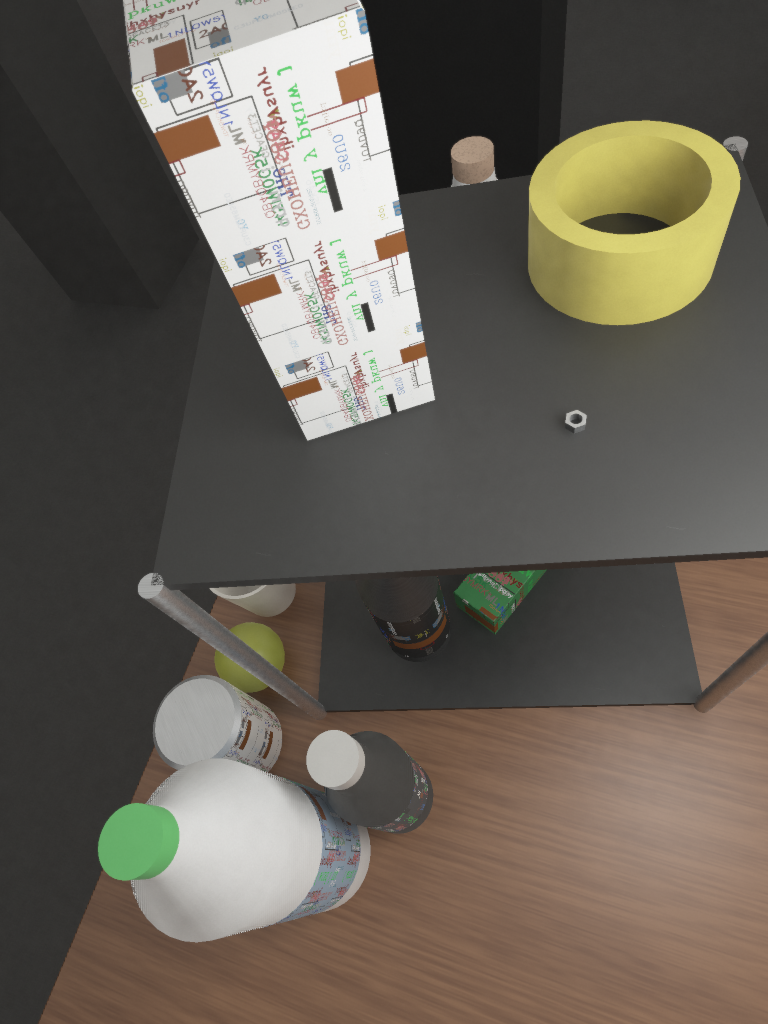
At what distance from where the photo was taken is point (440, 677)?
59.5 cm

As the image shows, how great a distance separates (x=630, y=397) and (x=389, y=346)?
12.5cm

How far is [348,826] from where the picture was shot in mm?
491

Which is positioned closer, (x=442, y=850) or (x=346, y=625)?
(x=442, y=850)

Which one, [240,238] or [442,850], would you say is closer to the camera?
[240,238]

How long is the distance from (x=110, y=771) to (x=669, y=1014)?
3.795 ft

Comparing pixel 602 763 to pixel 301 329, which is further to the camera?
pixel 602 763

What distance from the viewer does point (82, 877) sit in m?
1.236

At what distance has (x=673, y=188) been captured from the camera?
0.361 metres

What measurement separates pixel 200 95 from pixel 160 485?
5.020ft

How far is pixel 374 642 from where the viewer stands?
2.041ft

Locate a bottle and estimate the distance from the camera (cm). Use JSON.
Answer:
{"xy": [233, 851], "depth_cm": 32.0}

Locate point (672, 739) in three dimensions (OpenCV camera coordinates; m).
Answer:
(0.241, 0.190, 0.544)

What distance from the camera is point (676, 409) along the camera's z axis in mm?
321

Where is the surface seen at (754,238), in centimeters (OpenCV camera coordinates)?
(20.6, -15.2, 36.3)

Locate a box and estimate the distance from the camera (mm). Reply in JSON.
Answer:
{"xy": [291, 190], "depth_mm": 231}

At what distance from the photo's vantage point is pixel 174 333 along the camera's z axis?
1.892m

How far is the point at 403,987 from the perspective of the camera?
1.634 ft

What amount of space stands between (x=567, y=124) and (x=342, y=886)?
220.8 centimetres
